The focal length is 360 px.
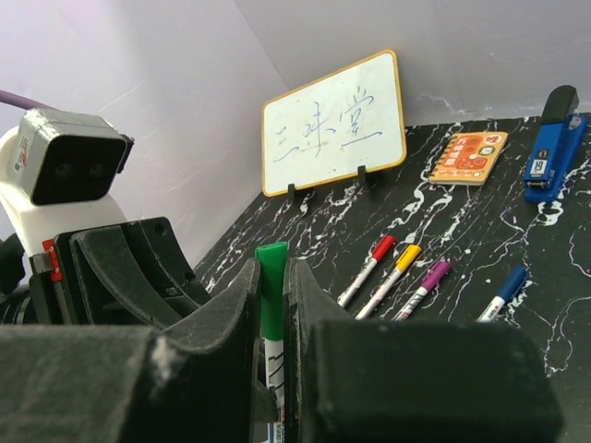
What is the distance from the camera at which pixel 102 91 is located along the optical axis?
636 millimetres

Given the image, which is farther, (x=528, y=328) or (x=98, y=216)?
(x=528, y=328)

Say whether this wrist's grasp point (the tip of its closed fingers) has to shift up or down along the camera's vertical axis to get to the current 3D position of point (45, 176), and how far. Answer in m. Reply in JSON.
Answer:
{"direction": "up", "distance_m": 0.039}

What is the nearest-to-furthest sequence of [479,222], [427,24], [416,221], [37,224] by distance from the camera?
[37,224]
[479,222]
[416,221]
[427,24]

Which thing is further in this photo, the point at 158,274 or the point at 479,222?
the point at 479,222

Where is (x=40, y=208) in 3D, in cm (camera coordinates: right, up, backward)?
(-12.4, 0.8, -17.5)

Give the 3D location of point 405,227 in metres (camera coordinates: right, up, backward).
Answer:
(0.153, -0.004, -0.506)

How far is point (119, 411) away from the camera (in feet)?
0.10

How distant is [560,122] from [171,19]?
2.189ft

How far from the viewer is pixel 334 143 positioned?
654 millimetres

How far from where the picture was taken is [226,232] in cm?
78.4

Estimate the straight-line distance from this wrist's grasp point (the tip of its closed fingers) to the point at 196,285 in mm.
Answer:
68

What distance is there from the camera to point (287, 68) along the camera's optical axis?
819 millimetres

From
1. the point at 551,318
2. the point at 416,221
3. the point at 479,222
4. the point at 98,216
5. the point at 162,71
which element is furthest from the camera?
the point at 162,71

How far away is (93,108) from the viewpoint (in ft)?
2.07

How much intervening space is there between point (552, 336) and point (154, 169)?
26.39 inches

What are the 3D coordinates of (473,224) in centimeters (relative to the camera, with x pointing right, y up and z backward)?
(21.9, 0.0, -44.7)

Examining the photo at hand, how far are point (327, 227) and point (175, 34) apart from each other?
0.48 meters

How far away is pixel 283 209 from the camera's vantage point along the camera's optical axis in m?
0.72

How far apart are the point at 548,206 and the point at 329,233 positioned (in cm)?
29.7

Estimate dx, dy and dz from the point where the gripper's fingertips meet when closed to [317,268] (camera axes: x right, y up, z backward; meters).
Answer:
(0.040, -0.048, -0.397)

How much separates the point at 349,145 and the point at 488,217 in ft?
0.90

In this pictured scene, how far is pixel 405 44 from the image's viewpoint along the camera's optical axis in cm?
59.8

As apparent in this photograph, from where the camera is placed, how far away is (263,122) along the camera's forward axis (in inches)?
30.45

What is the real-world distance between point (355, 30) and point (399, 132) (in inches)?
8.38

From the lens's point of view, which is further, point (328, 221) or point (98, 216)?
point (328, 221)

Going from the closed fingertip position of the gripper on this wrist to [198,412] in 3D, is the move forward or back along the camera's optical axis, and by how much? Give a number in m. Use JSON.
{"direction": "back", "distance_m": 0.100}
